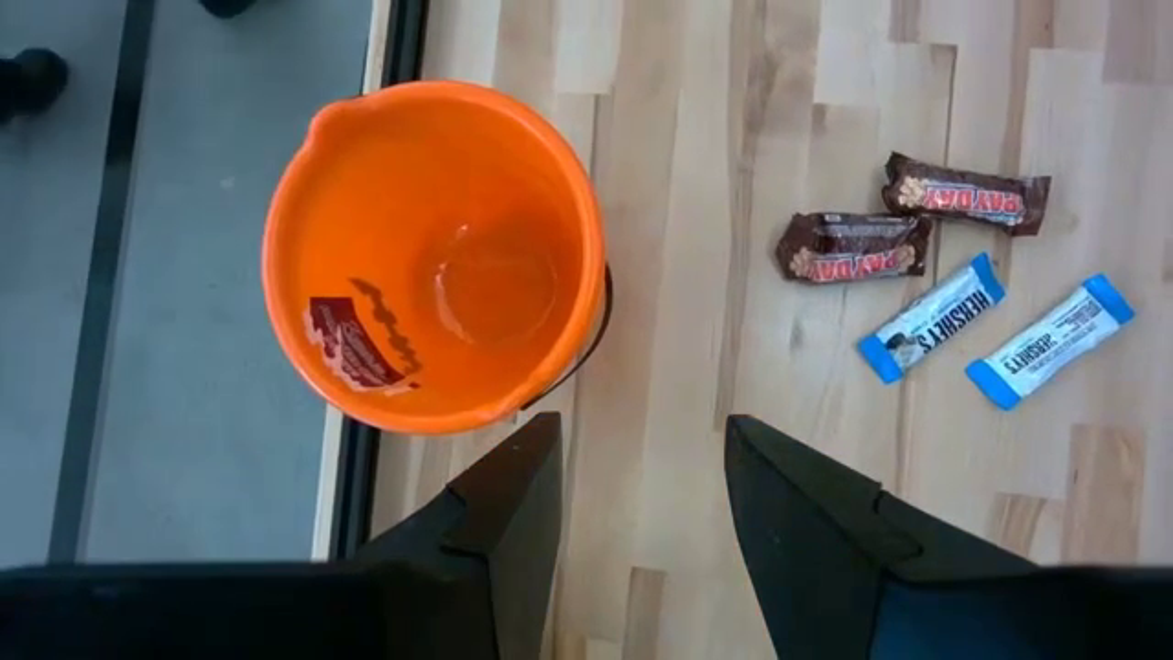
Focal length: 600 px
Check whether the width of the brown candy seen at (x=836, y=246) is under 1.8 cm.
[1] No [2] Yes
1
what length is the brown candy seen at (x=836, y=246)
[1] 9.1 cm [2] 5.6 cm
1
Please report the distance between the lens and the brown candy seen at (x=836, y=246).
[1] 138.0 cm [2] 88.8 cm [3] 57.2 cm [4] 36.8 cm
4
